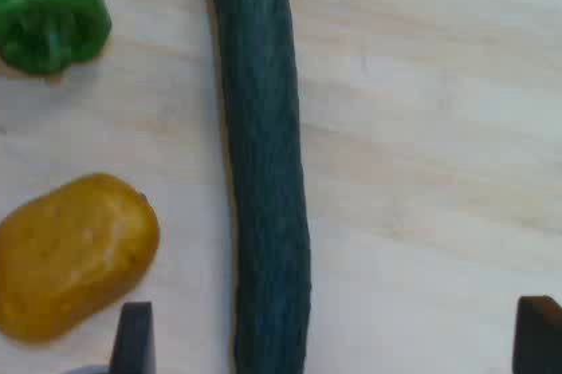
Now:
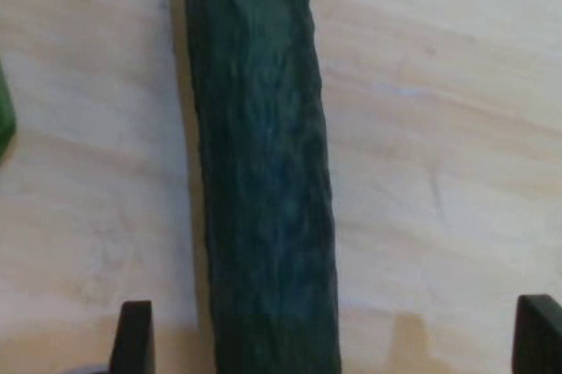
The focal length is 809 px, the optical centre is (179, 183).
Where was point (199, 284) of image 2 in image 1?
[220, 119]
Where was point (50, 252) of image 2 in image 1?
[131, 104]
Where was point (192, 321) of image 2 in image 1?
[216, 140]
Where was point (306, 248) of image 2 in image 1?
[276, 74]
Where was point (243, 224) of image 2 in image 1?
[240, 63]
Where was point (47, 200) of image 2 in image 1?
[129, 75]
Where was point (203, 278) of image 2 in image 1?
[222, 116]
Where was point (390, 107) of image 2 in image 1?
[336, 16]
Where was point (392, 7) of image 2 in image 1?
out of view
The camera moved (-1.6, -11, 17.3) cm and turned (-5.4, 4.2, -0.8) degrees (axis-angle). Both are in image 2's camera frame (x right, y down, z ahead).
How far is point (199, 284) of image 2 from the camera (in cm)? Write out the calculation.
Match in image 1: (220, 119)
Lens distortion: small
With the camera's turn undone = (220, 119) rotated by (5.4, -4.2, 0.8) degrees = (162, 42)
Disparity in y = 42 - 284 = -242 px
Pixels from centre = 42 - 183 = -141 px
Depth = (focal length * move down - pixels from centre * move ahead) / disparity = (809 * (-11) - (-141) * 17.3) / (-242) = (-8899 - (-2439.3)) / (-242) = -6459.7 / (-242) = 26.7 cm
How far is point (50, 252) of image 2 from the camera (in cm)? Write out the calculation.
Match in image 1: (131, 104)
Lens distortion: small
With the camera's turn undone = (131, 104) rotated by (5.4, -4.2, 0.8) degrees = (72, 24)
Disparity in y = 24 - 252 = -228 px
Pixels from centre = 24 - 183 = -159 px
Depth = (focal length * move down - pixels from centre * move ahead) / disparity = (809 * (-11) - (-159) * 17.3) / (-228) = (-8899 - (-2750.7)) / (-228) = -6148.3 / (-228) = 27.0 cm
